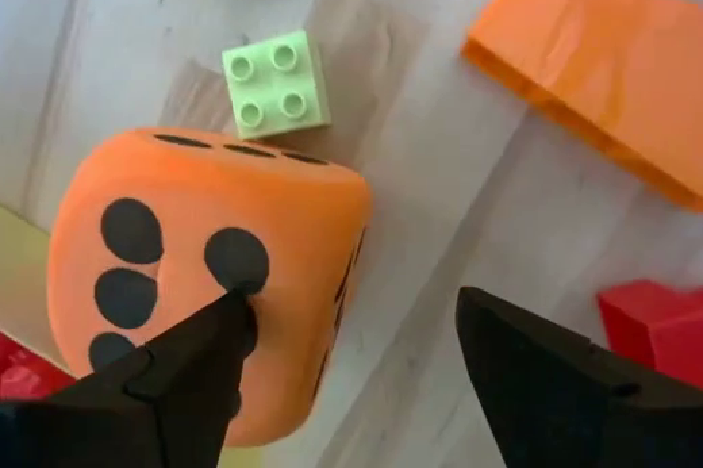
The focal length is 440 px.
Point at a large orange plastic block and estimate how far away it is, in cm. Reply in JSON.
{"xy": [202, 213], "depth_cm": 10.3}
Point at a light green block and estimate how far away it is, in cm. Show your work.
Location: (276, 84)
Edges: (266, 41), (286, 132)
Apparent size = sqrt((286 - 266)**2 + (132 - 41)**2) = 93 px
Real size ~ 3.2 cm
Distance from the camera = focal length * real size / apparent size = 440 * 3.2 / 93 = 15.1 cm
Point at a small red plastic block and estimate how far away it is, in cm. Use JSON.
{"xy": [657, 322], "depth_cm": 13.0}
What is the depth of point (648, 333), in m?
0.131
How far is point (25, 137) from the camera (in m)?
0.206
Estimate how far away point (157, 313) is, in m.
0.113
